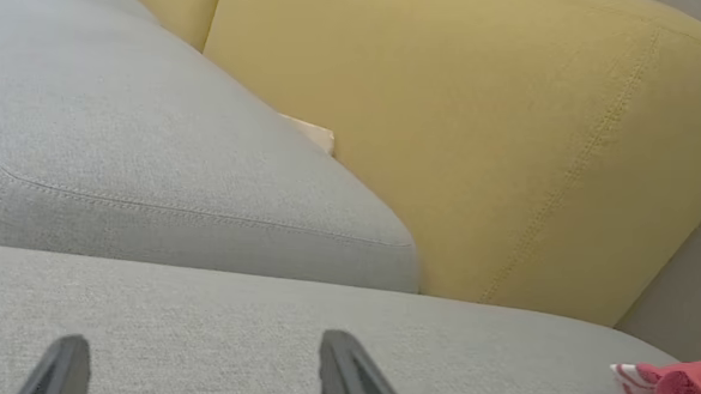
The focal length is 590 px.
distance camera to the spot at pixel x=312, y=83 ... 114 centimeters
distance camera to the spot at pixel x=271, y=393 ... 26 centimeters
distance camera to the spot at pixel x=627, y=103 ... 73 centimeters
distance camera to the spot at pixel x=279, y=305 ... 36 centimeters
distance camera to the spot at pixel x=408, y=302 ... 47 centimeters
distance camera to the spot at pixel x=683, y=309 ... 90 centimeters
